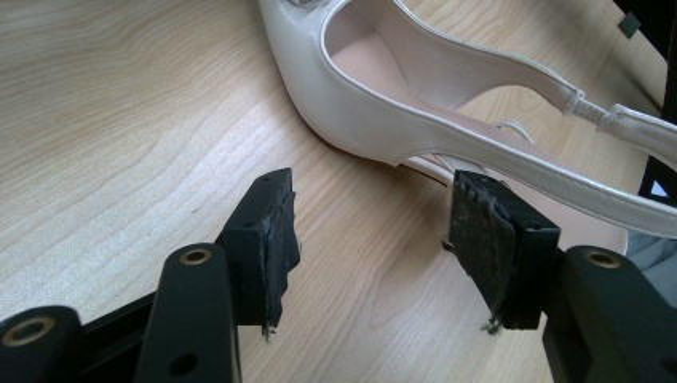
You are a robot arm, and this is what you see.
The spot at (449, 71) lies at roughly 0.183 m from the camera.
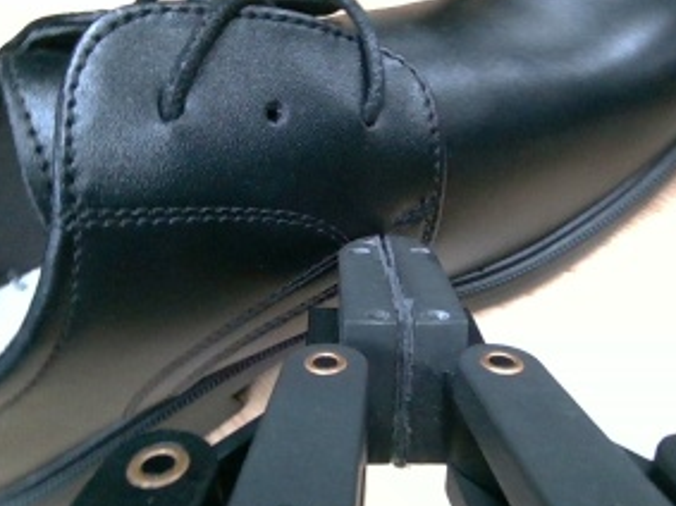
The spot at (361, 149) lies at roughly 0.097 m from the camera.
